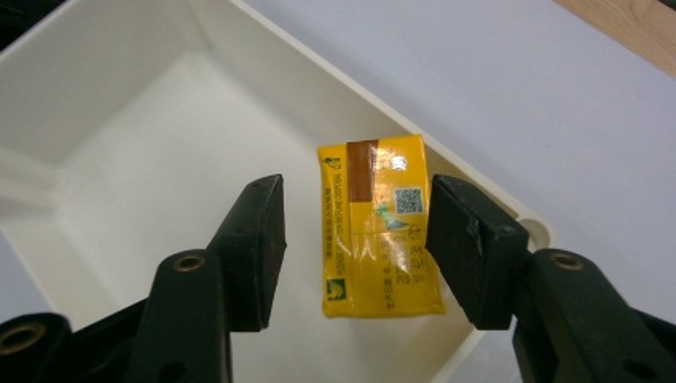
> Which is further into the scene, the carton at pixel (380, 229) or the spot at pixel (136, 299)?
The spot at pixel (136, 299)
> depth of the spot at pixel (141, 144) relative to the spot at pixel (375, 233), how much more
Answer in millimetres. A rough figure will do. Say it as you would aloud.
One hundred forty millimetres
> Quick one: the spot at pixel (622, 155) or the spot at pixel (386, 110), which is farther out from the camera?
The spot at pixel (622, 155)
